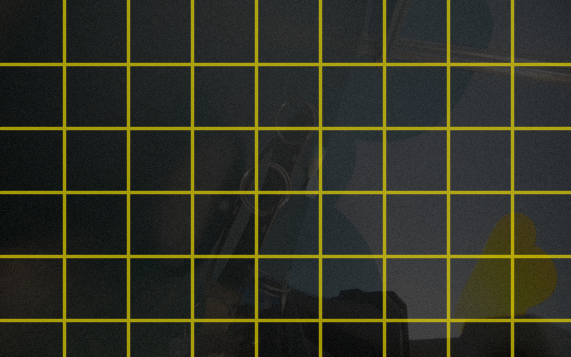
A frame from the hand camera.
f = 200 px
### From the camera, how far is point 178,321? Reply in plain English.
Point 178,321 sits about 5.7 in away.

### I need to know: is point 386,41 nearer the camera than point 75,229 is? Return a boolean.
False

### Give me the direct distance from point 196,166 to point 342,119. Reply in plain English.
~24.0 in

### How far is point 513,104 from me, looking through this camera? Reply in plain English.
Estimated at 20.5 in.

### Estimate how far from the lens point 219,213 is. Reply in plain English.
It's roughly 6.0 in from the lens.

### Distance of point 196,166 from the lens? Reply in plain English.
It's roughly 4.5 in from the lens.

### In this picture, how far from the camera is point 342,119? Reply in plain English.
24.8 in from the camera.

